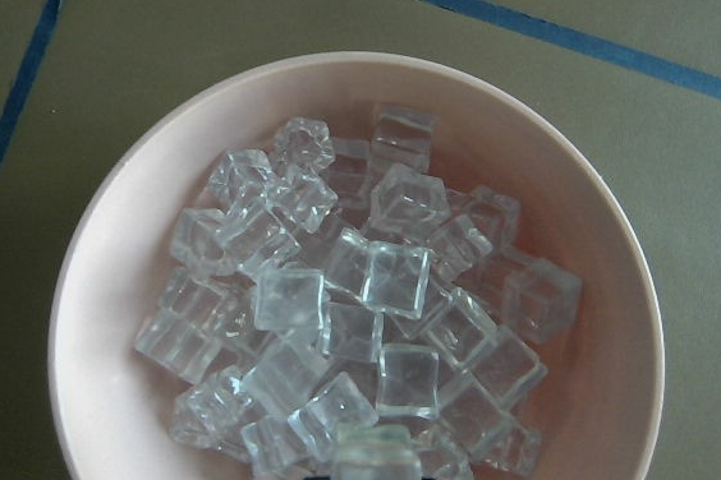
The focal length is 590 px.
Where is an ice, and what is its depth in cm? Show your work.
Pixel: (408, 368)
Edge pixels: (406, 415), (410, 345)
Size in the image = sqrt((410 - 406)**2 + (415 - 345)**2) = 70 px
Physical size ~ 2.7 cm
Distance from the camera = focal length * physical size / size in the image = 590 * 2.7 / 70 = 22.8 cm
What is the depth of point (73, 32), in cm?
30.7
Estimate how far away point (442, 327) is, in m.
0.231
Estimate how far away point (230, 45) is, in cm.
30.4
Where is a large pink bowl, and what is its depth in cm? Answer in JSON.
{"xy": [595, 410], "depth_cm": 21.5}
